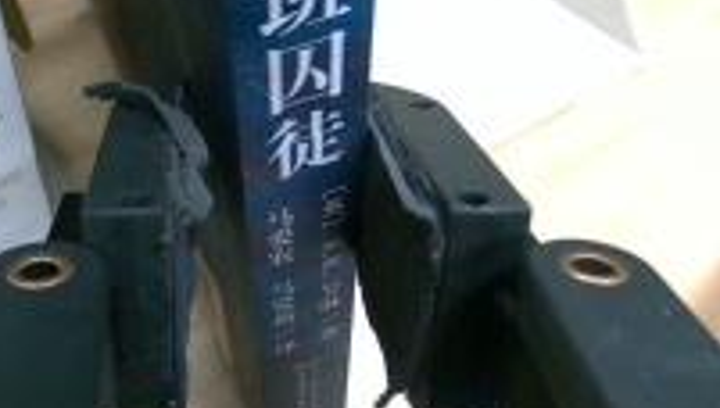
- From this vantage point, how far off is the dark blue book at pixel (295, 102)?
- 8.3 cm.
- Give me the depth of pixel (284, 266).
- 9.9 cm.
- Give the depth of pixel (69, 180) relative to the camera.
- 18.6 cm.
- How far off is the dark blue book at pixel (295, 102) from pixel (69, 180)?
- 12.2 cm.
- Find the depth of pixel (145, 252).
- 7.8 cm.
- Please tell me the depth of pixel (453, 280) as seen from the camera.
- 8.3 cm.
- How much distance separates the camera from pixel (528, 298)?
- 8.1 cm.
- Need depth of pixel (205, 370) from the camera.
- 15.9 cm.
